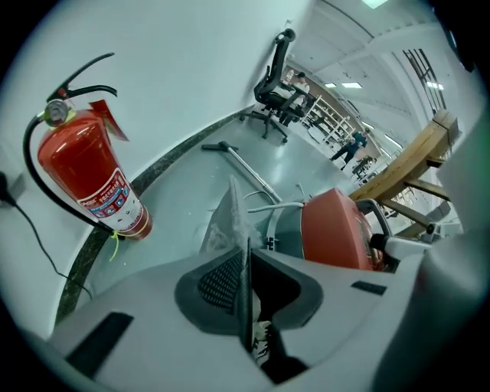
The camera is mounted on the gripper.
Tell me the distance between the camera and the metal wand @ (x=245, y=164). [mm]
686 mm
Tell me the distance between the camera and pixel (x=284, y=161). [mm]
1114 mm
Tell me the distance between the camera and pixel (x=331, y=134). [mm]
4478 mm
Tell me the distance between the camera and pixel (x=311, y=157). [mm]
1635 mm
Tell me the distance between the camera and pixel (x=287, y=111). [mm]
1055 mm
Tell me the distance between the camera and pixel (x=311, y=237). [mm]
136 mm
